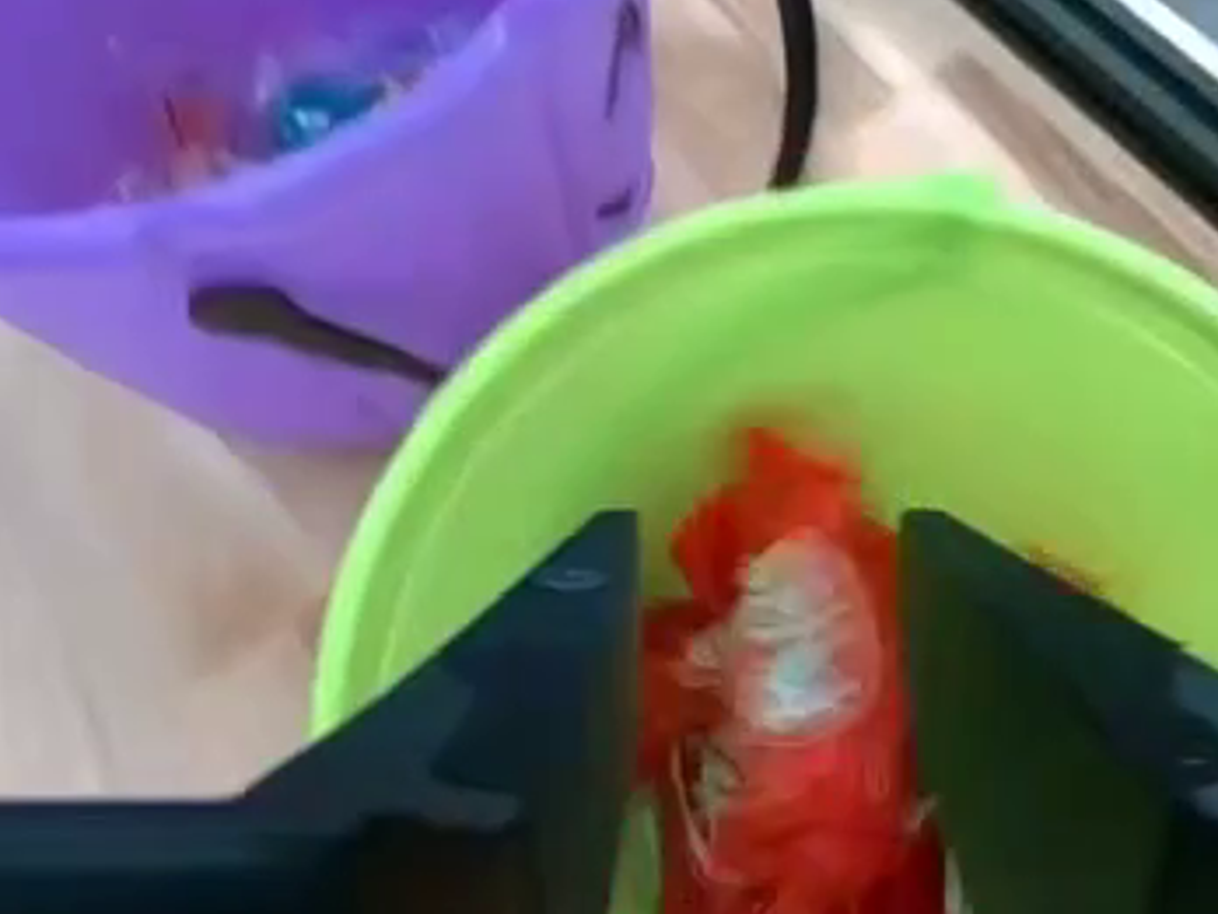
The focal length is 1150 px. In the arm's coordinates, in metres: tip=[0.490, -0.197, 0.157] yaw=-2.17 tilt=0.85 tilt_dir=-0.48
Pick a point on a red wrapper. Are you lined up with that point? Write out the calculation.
Red wrapper: pixel (778, 628)
Spot straight below the gripper: (826, 742)
Gap right in the image ≈ -0.007 m
Gap up in the image ≈ 0.018 m
Image right, in the arm's axes = (cos(yaw), sin(yaw)) = (cos(-2.17), sin(-2.17)) = (-0.564, -0.826)
Image up, in the arm's axes = (-sin(yaw), cos(yaw)) = (0.826, -0.564)
Move = gap right · image right + gap up · image up = -0.007 · (-0.564, -0.826) + 0.018 · (0.826, -0.564) = (0.019, -0.004) m
New position = tip + move = (0.490, -0.197) + (0.019, -0.004) = (0.509, -0.201) m
Distance to move = √(0.019² + (-0.004)²) = 0.019 m
Lined up (within 0.02 m)? 0.019 < 0.02, so yes
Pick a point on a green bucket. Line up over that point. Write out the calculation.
Green bucket: pixel (978, 457)
Spot straight below the gripper: (826, 742)
Gap right in the image ≈ 0.031 m
Gap up in the image ≈ 0.054 m
Image right, in the arm's axes = (cos(yaw), sin(yaw)) = (cos(-2.17), sin(-2.17)) = (-0.564, -0.826)
Image up, in the arm's axes = (-sin(yaw), cos(yaw)) = (0.826, -0.564)
Move = gap right · image right + gap up · image up = 0.031 · (-0.564, -0.826) + 0.054 · (0.826, -0.564) = (0.027, -0.056) m
New position = tip + move = (0.490, -0.197) + (0.027, -0.056) = (0.517, -0.253) m
Distance to move = √(0.027² + (-0.056)²) = 0.062 m
Lined up before the move (within 0.02 m)? 0.062 ≥ 0.02, so no
